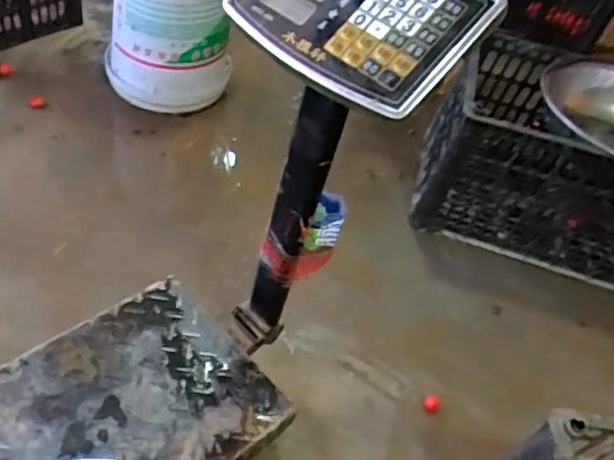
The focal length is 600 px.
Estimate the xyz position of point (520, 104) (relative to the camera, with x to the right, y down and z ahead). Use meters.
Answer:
(0.469, -0.284, 1.443)

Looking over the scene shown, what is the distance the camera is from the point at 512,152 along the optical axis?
46.37 inches

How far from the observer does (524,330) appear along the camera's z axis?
46.67 inches

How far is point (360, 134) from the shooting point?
4.791ft

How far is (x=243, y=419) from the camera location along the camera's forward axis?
82.3 cm

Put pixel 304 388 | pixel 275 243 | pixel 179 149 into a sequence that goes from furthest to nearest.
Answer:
1. pixel 179 149
2. pixel 304 388
3. pixel 275 243

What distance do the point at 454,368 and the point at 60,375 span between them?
669 millimetres

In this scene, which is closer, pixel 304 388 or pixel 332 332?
pixel 304 388

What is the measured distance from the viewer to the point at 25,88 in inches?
53.77

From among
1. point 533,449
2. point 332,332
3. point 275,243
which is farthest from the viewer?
point 332,332

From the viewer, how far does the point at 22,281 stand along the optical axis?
3.330 feet

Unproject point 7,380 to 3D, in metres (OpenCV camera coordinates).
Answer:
(-0.413, 0.209, 0.779)

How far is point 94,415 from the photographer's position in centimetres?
77.3

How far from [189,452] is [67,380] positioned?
0.20m

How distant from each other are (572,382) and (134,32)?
3.711ft

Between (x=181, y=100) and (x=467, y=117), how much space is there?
67.8cm

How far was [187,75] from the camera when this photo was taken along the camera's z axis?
4.570ft

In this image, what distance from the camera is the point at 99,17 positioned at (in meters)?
1.81

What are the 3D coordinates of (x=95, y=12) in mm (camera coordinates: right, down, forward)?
(-685, -710, 1862)

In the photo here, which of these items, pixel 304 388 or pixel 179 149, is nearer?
pixel 304 388

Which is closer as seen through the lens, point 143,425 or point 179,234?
point 143,425

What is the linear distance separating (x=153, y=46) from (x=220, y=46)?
0.15 meters

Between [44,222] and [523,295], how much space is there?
938 mm
